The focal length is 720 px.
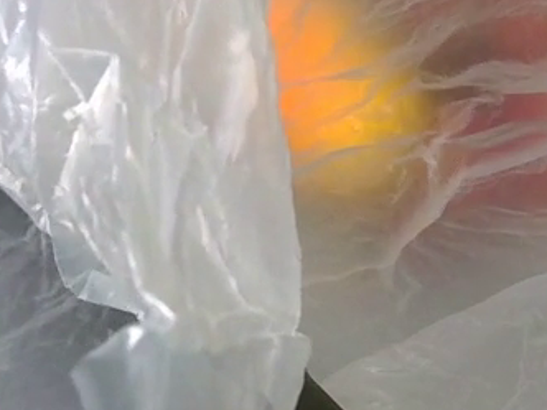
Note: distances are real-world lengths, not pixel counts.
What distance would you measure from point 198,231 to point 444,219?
185 mm

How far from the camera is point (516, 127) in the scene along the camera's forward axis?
262mm

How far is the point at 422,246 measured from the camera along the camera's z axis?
26.4 centimetres

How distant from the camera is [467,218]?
265 millimetres

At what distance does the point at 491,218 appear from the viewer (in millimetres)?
265

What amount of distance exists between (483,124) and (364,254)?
0.065 metres

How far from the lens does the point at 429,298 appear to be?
10.52 inches

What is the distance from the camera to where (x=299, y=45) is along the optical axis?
0.259 meters

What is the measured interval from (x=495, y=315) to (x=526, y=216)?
39 millimetres

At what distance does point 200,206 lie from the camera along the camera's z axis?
9.4cm

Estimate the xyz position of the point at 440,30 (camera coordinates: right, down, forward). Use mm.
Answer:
(61, -64, 263)

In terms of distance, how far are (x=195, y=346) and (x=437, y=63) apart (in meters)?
0.200

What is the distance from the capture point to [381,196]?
0.261 metres

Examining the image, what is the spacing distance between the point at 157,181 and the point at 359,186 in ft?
0.569

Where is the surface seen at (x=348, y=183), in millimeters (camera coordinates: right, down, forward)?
(27, -8, 260)

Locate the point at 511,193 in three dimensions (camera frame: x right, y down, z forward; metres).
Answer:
(0.088, -0.004, 0.264)

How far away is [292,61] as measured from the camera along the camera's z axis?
25.9 cm
